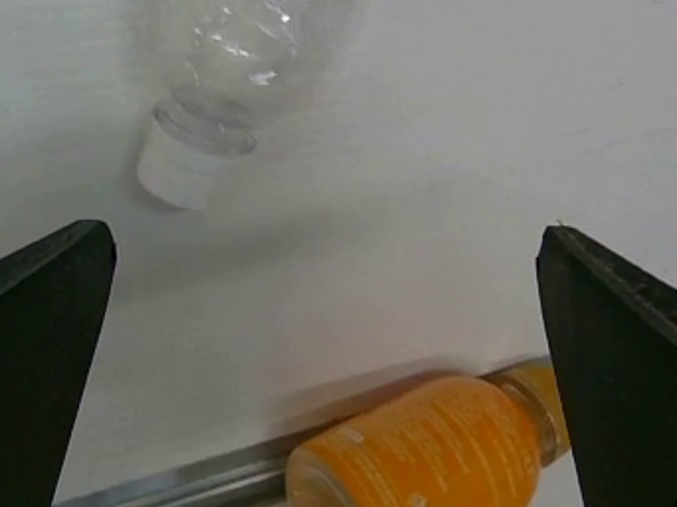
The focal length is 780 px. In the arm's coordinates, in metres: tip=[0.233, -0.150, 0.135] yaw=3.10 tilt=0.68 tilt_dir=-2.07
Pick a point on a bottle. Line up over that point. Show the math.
Bottle: pixel (400, 492)
Where the gripper would land: (230, 128)
Gap right in the picture ≈ 0.047 m
Gap up in the picture ≈ -0.124 m
Picture right, in the arm's axes = (cos(yaw), sin(yaw)) = (cos(3.10), sin(3.10)) = (-0.999, 0.042)
Picture up, in the arm's axes = (-sin(yaw), cos(yaw)) = (-0.042, -0.999)
Move = gap right * picture right + gap up * picture up = 0.047 * (-0.999, 0.042) + (-0.124) * (-0.042, -0.999) = (-0.042, 0.126) m
Target = tip + move = (0.233, -0.150) + (-0.042, 0.126) = (0.191, -0.024) m
Distance to move = sqrt((-0.042)^2 + 0.126^2) = 0.133 m
Lined up before the move (within 0.02 m)? 0.133 >= 0.02, so no
